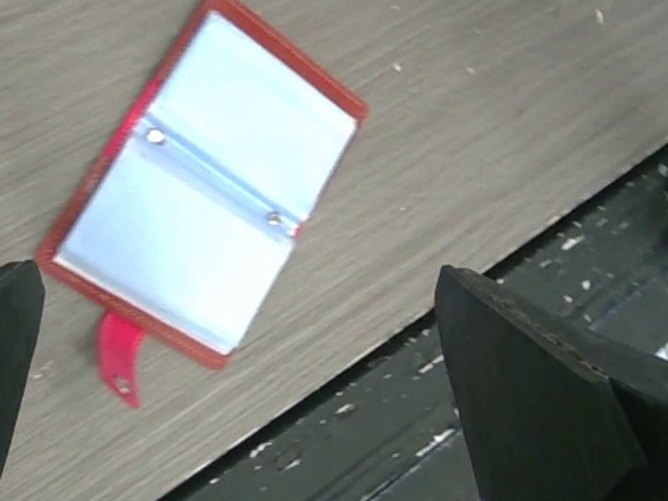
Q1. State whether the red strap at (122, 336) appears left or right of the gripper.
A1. Left.

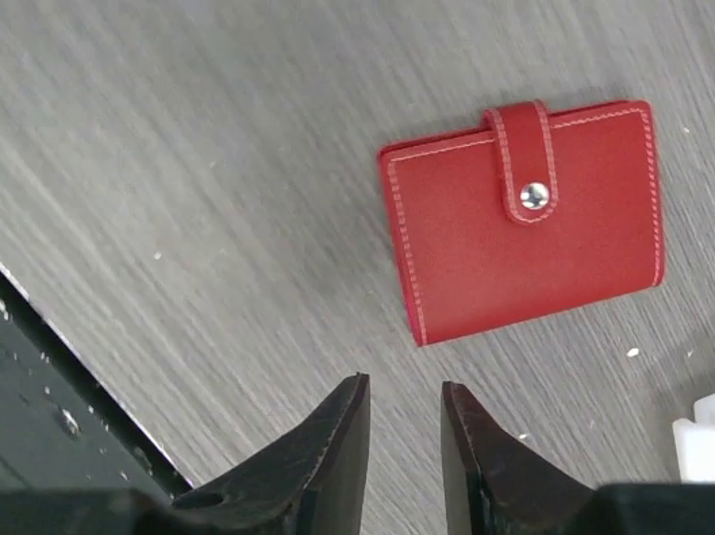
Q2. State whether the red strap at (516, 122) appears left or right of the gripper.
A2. Right.

